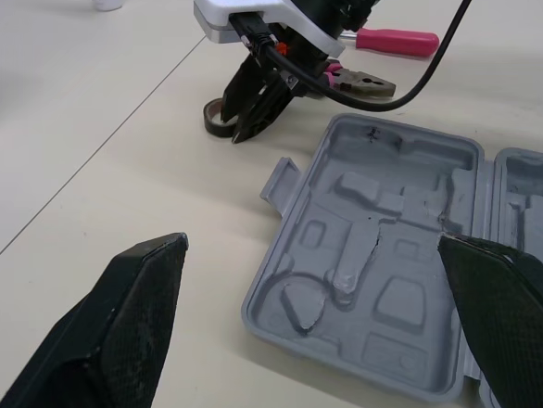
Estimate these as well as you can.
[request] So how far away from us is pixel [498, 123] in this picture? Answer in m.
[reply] Looks like 0.318 m.
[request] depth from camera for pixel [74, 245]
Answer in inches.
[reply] Approximately 10.7 in.
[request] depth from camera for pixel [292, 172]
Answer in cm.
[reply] Maybe 25.9 cm.
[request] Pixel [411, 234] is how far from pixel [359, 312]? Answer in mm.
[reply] My estimate is 70 mm.
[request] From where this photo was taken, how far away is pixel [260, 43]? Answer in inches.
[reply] Maybe 8.7 in.
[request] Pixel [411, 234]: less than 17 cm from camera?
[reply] no
